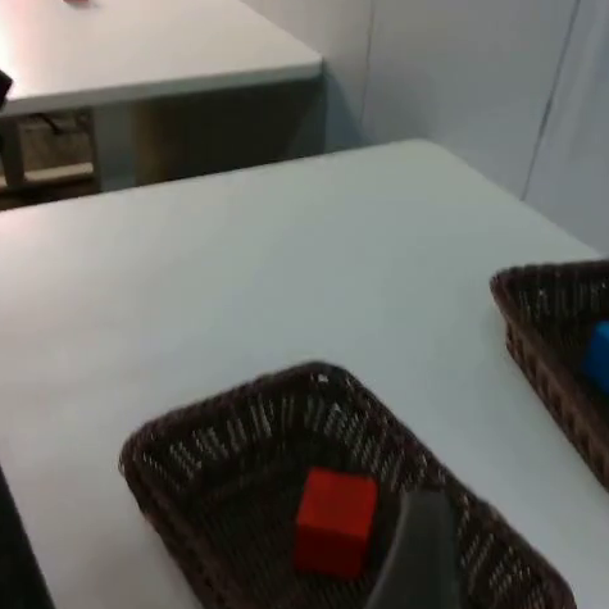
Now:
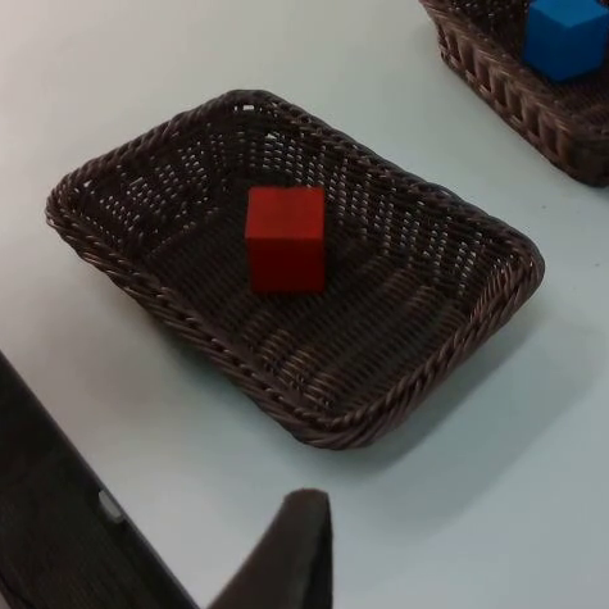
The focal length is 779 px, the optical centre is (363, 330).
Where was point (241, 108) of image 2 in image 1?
[317, 378]
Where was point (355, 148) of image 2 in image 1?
[414, 444]
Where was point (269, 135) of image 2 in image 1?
[336, 406]
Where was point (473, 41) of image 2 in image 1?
[538, 354]
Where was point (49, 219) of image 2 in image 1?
[121, 465]
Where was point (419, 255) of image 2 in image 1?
[456, 562]
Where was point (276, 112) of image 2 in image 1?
[348, 390]
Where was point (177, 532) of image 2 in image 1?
out of view
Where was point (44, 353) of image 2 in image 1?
[83, 592]
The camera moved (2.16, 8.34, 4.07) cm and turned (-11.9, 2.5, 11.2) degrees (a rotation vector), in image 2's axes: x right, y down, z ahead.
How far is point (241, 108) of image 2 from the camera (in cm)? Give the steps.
In image 1: (317, 378)
Lens distortion: small
Without the rotation = (317, 378) rotated by (11.9, -2.5, -11.2) degrees = (277, 228)
Disparity in y = 228 - 108 = 120 px
Pixels from centre = 228 - 330 = -102 px
Depth = (focal length * move down - pixels from centre * move ahead) / disparity = (779 * 8.34 - (-102) * 4.07) / 120 = (6496.86 - (-415.14)) / 120 = 6912 / 120 = 57.6 cm
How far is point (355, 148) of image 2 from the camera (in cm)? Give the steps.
In image 1: (414, 444)
Lens distortion: small
Without the rotation = (414, 444) rotated by (11.9, -2.5, -11.2) degrees = (385, 274)
Disparity in y = 274 - 148 = 126 px
Pixels from centre = 274 - 330 = -56 px
Depth = (focal length * move down - pixels from centre * move ahead) / disparity = (779 * 8.34 - (-56) * 4.07) / 126 = (6496.86 - (-227.92)) / 126 = 6724.78 / 126 = 53.4 cm
